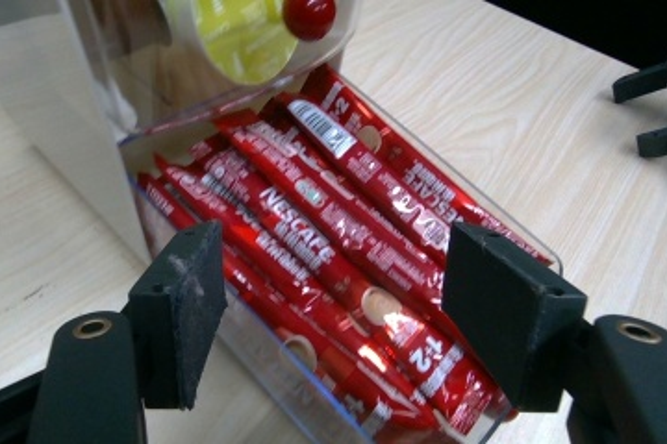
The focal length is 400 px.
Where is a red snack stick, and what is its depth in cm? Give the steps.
Position in the image: (402, 206)
Edges: (357, 182), (379, 160)
Size in the image = sqrt((379 - 357)^2 + (182 - 160)^2) = 31 px
Actual size ≈ 1.5 cm
Distance = focal length * actual size / size in the image = 400 * 1.5 / 31 = 19.4 cm
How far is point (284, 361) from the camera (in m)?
0.14
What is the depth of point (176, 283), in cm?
7.1
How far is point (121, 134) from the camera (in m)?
0.13
